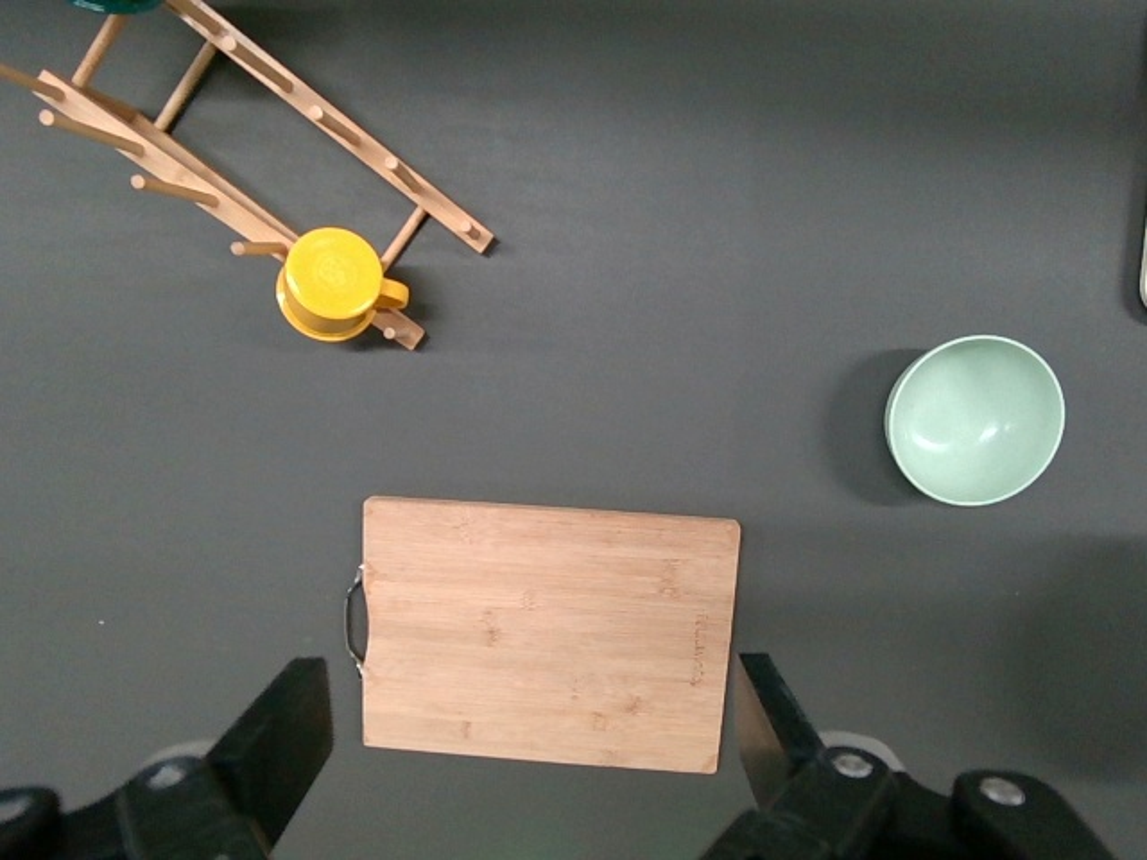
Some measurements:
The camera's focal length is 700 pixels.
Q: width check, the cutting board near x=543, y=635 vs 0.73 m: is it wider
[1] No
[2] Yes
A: [1] No
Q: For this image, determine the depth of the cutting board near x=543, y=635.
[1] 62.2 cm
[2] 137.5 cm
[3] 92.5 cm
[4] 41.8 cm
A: [1] 62.2 cm
